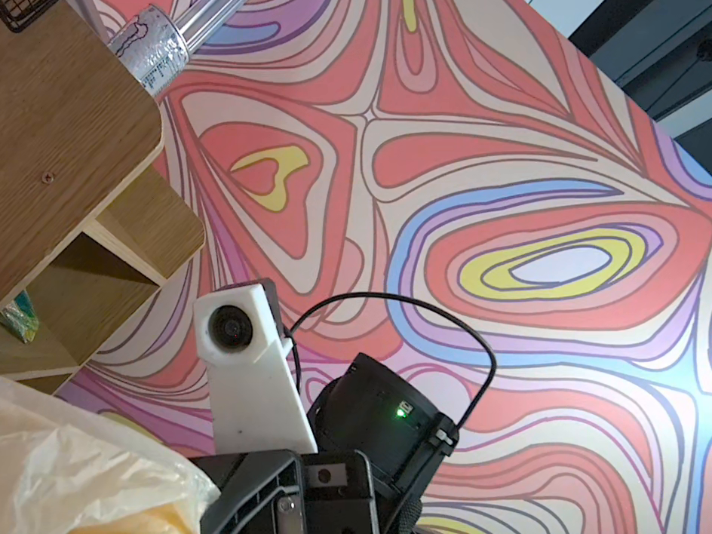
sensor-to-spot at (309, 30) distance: 0.770 m
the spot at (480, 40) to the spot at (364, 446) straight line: 0.657 m
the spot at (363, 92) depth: 0.764 m
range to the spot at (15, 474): 0.112 m
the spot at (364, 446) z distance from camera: 0.294 m
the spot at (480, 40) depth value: 0.803 m
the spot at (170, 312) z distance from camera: 0.663 m
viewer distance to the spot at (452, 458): 0.702 m
